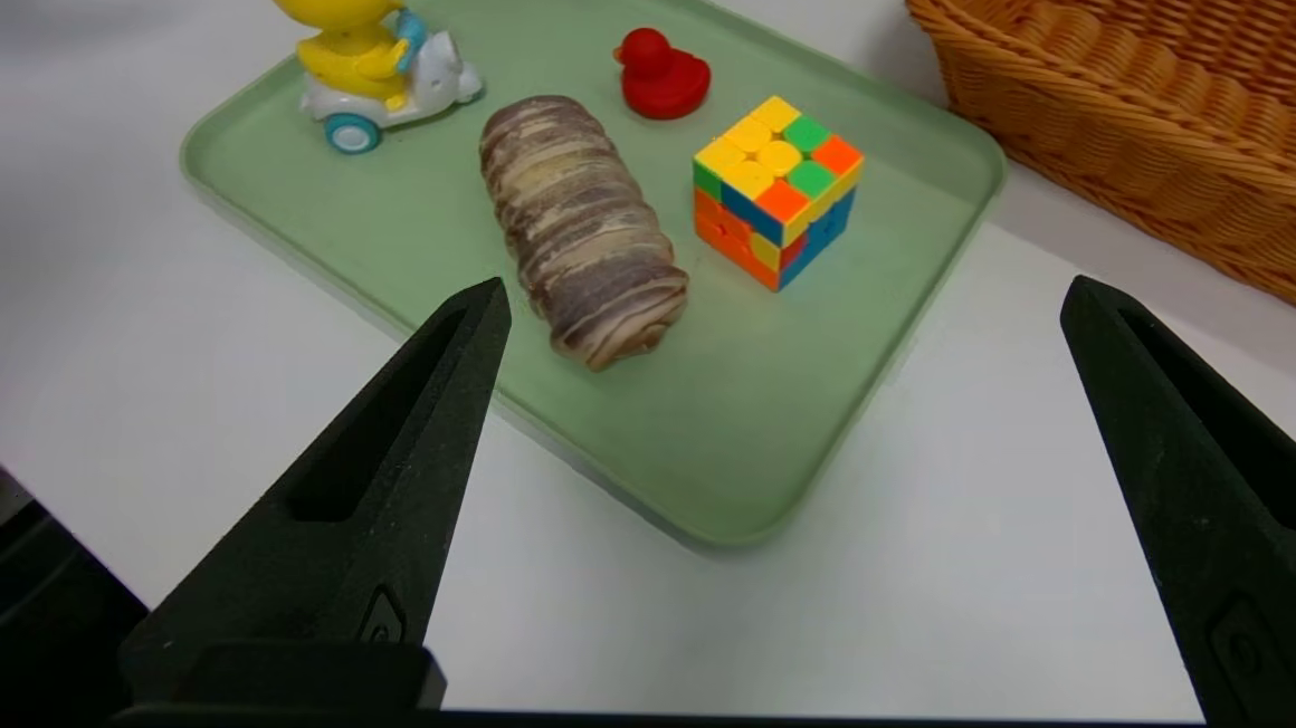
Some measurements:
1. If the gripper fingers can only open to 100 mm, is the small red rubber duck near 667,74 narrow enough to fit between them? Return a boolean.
true
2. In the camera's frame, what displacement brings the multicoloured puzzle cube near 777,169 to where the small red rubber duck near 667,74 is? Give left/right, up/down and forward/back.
left: 53 mm; up: 68 mm; forward: 72 mm
